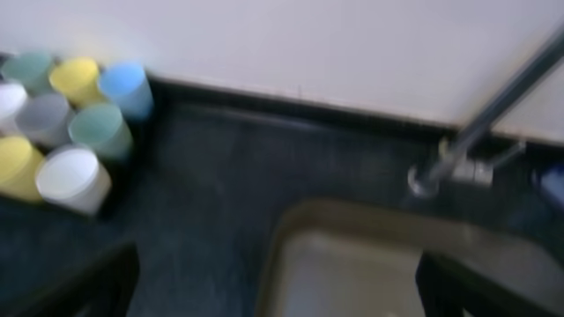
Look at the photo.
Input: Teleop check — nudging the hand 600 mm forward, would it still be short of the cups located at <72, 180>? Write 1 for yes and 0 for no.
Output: 0
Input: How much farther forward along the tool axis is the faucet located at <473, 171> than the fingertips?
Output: 0.283 m
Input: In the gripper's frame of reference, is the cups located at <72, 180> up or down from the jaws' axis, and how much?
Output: Down: 0.124 m
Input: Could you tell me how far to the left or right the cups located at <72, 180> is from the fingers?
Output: Left: 0.275 m
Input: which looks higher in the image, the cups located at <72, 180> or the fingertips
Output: The cups located at <72, 180>
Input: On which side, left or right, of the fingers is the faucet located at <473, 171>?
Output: Right
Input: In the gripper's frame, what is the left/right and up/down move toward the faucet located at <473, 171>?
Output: Right: 0.268 m, then down: 0.131 m
